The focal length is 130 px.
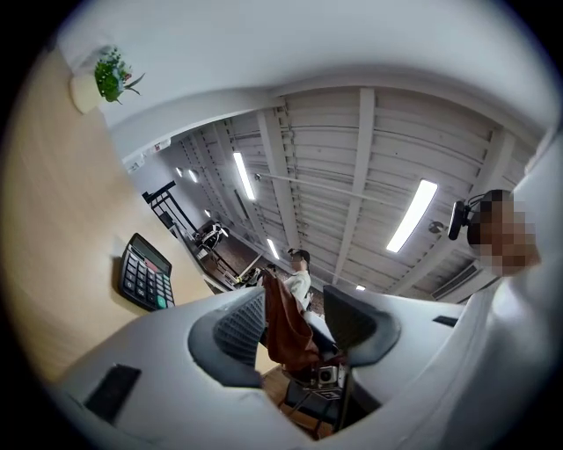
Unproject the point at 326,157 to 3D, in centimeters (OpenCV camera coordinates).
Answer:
(58.3, -106.5, 207.1)

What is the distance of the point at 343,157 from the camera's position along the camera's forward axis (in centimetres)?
190.2

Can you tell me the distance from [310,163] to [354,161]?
803 mm

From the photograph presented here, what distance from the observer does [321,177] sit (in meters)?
2.394

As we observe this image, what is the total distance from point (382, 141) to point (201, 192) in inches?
240.93

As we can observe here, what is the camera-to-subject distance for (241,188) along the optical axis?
4.104 meters

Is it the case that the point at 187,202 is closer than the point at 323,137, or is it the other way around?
the point at 323,137

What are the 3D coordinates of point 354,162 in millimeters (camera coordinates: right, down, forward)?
(960, -914, 1853)

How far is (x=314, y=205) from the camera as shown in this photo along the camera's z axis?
2.949 m

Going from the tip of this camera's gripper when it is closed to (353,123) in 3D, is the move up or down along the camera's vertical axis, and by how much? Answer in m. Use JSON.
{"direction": "up", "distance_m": 1.392}

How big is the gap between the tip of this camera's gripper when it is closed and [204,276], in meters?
1.150

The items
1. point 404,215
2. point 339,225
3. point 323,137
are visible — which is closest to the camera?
point 404,215

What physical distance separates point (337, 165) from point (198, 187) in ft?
17.709

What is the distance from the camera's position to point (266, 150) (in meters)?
2.250

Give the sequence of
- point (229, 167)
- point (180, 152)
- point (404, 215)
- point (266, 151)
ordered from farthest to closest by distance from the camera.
1. point (180, 152)
2. point (229, 167)
3. point (266, 151)
4. point (404, 215)

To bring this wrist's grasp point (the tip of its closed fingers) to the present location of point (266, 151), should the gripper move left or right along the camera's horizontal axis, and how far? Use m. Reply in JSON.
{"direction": "left", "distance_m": 0.471}

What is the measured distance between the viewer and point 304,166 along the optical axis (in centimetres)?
244.2

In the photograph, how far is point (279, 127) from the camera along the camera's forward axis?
2.127m

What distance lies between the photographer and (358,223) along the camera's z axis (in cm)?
253.0

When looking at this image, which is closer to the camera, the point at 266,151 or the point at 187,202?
the point at 266,151

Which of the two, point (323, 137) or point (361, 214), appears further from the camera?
point (361, 214)

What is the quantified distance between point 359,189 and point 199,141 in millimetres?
5193

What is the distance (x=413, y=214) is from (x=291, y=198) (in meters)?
2.519

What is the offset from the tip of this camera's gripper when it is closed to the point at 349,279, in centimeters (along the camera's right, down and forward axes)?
(192.9, 194.1, 393.6)

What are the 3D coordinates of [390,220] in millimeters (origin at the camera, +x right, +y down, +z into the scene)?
(1740, -12, 2047)

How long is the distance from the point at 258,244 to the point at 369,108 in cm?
517.1

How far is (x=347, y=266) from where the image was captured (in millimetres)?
3646
